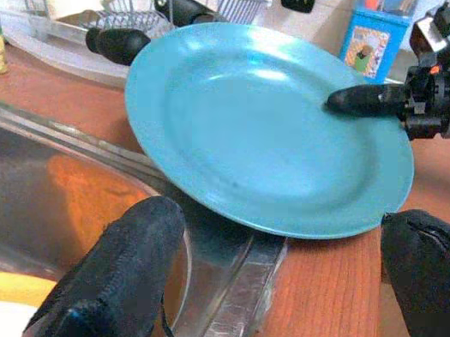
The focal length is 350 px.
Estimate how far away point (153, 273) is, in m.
0.078
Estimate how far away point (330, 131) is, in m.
0.314
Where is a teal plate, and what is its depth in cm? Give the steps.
Pixel: (255, 129)
Opposite edges: (132, 62), (405, 199)
Apparent size = sqrt((405 - 132)^2 + (199 - 62)^2) = 305 px
True size ≈ 22.5 cm
Distance from the camera = focal length * true size / apparent size = 350 * 22.5 / 305 = 25.8 cm
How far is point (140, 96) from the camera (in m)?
0.244
